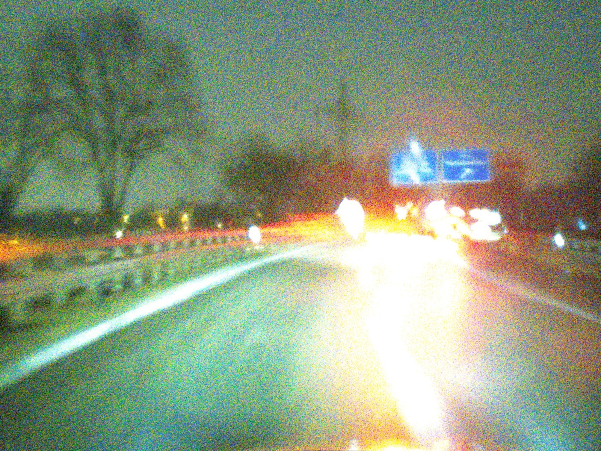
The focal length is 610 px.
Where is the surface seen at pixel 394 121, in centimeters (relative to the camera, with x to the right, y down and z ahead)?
(939, -988, 6011)

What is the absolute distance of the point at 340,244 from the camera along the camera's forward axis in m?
61.9

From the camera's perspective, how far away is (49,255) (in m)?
8.99

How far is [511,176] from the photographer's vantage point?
5788cm

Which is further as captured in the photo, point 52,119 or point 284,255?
point 284,255

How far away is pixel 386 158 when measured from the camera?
199ft

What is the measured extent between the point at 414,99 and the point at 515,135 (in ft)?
33.7

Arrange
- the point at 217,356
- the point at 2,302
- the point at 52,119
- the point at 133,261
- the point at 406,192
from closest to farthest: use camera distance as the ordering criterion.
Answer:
the point at 217,356, the point at 2,302, the point at 133,261, the point at 52,119, the point at 406,192

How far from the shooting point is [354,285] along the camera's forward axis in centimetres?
1525

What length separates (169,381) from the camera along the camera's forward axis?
5.85 m

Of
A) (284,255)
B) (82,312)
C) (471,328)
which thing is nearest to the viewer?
(471,328)

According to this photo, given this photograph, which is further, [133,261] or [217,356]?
[133,261]

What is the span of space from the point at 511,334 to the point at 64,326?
617cm

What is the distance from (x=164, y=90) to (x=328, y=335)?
17155 millimetres

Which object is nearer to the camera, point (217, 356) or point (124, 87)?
point (217, 356)

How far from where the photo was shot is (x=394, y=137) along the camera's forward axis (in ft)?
198

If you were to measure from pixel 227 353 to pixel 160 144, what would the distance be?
59.9 feet

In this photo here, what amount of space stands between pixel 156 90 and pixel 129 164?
299 centimetres

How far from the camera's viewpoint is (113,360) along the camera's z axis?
668cm

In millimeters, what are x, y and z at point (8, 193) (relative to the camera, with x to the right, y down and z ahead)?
(-12489, -1294, 26473)

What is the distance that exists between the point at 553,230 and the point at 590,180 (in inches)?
202

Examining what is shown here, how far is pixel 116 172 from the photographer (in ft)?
82.1

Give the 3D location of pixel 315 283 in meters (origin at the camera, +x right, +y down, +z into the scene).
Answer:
(0.37, 1.34, 14.63)
